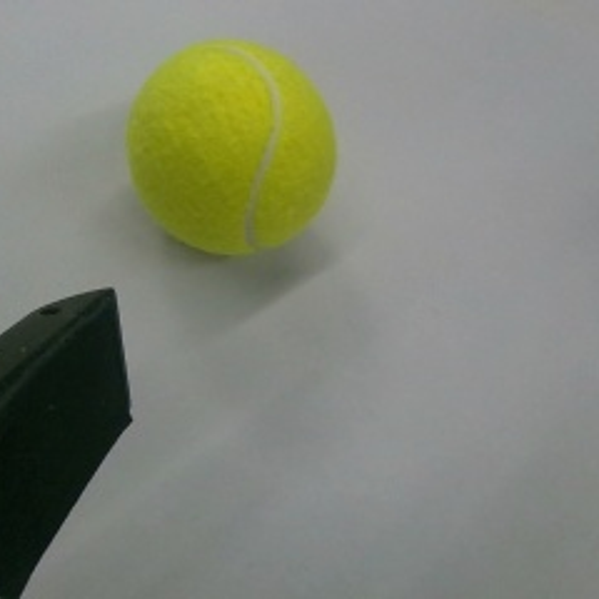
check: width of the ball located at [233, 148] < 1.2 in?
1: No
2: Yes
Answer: 1
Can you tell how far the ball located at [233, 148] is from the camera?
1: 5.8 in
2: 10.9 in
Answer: 1
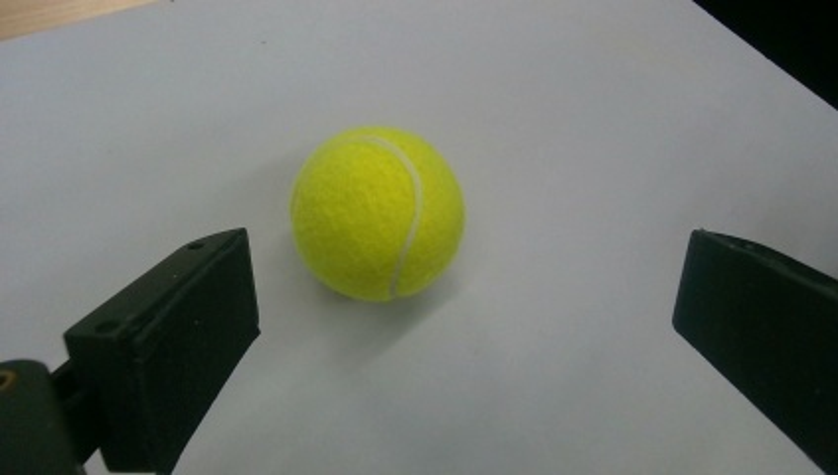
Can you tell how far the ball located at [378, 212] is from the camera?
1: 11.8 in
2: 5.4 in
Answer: 2
